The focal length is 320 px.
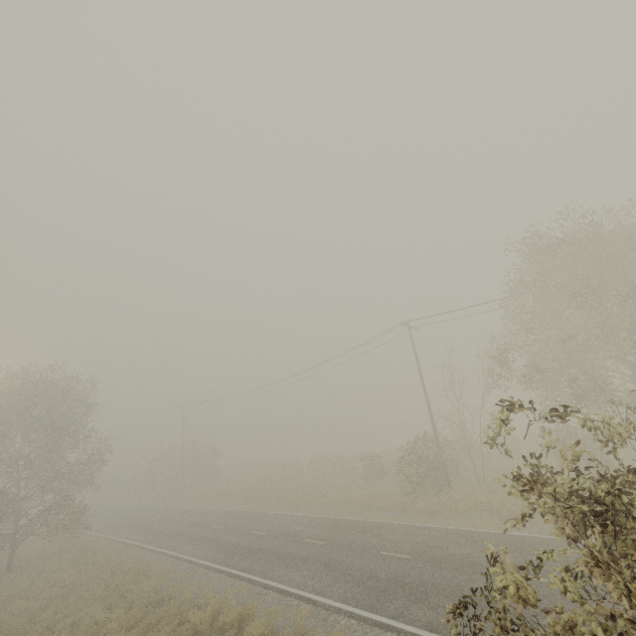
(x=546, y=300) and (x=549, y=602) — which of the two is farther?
(x=546, y=300)

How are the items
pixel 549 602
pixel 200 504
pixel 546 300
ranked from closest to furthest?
pixel 549 602
pixel 546 300
pixel 200 504

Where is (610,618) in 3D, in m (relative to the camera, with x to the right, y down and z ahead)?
(3.51, 3.60, 3.81)

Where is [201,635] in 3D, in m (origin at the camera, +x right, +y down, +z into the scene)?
(-4.15, 11.29, 11.30)

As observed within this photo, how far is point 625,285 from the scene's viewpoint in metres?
14.9

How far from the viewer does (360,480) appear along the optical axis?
3006 centimetres

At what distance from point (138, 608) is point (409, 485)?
15.8 metres

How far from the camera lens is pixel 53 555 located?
2419 cm

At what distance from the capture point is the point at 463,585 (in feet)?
35.2

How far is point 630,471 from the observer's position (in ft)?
14.9

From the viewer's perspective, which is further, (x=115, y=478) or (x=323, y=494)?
(x=115, y=478)

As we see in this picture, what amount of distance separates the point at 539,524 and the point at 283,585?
11.7 meters

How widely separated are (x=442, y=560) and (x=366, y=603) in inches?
142

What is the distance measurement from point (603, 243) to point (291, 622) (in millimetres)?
20791

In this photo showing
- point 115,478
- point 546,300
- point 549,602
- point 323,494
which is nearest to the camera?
point 549,602

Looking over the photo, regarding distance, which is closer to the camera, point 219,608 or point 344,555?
point 219,608

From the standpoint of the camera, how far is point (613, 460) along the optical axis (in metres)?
19.8

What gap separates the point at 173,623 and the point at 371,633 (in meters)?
7.89

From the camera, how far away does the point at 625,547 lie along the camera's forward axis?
4.25 metres
